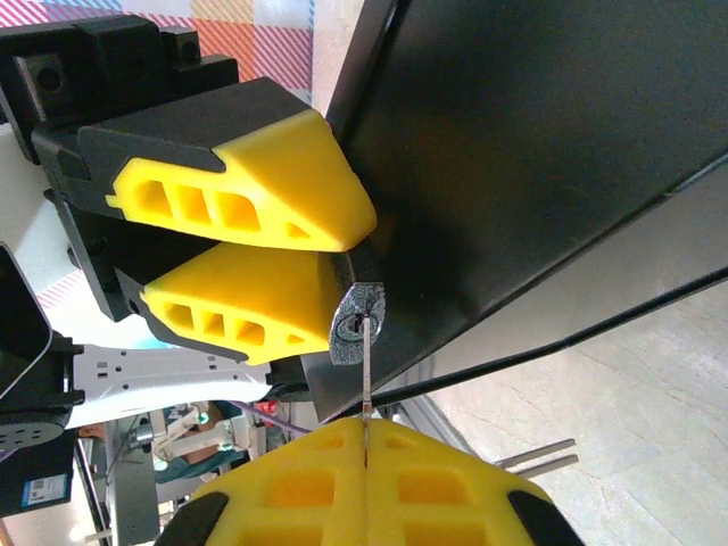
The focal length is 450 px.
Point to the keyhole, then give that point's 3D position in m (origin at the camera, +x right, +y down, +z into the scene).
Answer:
[362,322], at (0.001, 0.012, 0.110)

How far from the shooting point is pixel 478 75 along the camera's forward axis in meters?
0.078

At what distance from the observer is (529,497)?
61 millimetres

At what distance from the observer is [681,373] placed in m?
0.227

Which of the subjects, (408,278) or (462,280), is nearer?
(462,280)

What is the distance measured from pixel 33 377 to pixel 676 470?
48.7 cm

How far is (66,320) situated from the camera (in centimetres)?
72.3

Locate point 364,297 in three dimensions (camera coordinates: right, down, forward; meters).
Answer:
(0.001, 0.005, 0.105)

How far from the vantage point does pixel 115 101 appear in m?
0.129

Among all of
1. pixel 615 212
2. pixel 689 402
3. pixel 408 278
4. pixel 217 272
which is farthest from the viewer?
pixel 689 402

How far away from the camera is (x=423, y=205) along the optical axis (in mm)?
103

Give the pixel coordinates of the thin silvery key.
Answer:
(365, 381)

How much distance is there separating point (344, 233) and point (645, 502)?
0.264 metres

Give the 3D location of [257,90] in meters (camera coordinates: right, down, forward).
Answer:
(-0.029, -0.053, 0.129)

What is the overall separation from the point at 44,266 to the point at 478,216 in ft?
0.461

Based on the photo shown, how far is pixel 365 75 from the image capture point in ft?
0.383

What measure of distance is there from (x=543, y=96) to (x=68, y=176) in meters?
0.114

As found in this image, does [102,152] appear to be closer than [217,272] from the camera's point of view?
Yes

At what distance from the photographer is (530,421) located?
333 millimetres
